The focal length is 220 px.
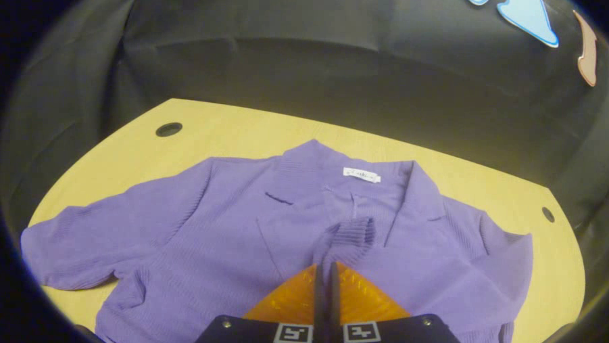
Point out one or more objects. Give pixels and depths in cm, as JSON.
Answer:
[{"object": "wooden table", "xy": [499, 194], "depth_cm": 28.3}, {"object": "ribbed cuff", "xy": [351, 240], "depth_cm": 17.2}, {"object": "garment", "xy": [215, 241], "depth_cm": 18.2}, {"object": "white neck label", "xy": [361, 174], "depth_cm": 28.3}]

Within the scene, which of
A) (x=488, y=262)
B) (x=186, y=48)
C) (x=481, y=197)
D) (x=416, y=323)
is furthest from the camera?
(x=186, y=48)

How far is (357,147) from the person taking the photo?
0.351 m

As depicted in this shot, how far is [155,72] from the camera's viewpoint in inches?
16.06

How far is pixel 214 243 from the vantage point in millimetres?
180

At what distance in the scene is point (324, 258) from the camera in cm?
16.1

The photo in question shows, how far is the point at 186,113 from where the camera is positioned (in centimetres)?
39.1

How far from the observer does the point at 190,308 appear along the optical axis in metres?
0.124

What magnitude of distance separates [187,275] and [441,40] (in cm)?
48.1

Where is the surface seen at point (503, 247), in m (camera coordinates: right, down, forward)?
(0.253, 0.114, 0.174)

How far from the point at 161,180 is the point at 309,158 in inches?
7.72

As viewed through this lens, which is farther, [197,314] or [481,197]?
[481,197]

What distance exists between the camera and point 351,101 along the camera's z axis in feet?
1.206

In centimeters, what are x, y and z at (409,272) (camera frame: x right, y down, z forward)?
(9.4, 10.6, 16.2)

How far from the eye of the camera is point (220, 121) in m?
0.374

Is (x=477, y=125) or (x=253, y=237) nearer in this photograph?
(x=253, y=237)

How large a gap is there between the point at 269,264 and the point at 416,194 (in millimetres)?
196

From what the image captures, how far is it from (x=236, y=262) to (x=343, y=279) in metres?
0.100
